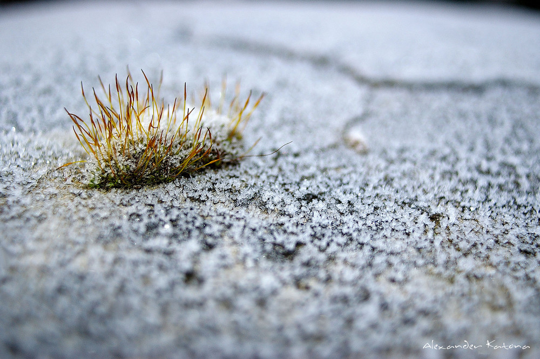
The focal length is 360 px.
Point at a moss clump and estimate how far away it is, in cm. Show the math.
Location: (156, 135)
Endpoints: (79, 141), (244, 127)
Apparent size = √((244 - 79)² + (141 - 127)²) = 166 px
True size ≈ 3.2 cm
Depth = focal length · true size / apparent size = 360 · 3.2 / 166 = 6.9 cm
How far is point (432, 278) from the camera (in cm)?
5.7
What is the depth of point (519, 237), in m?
0.06
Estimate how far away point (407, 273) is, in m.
0.06
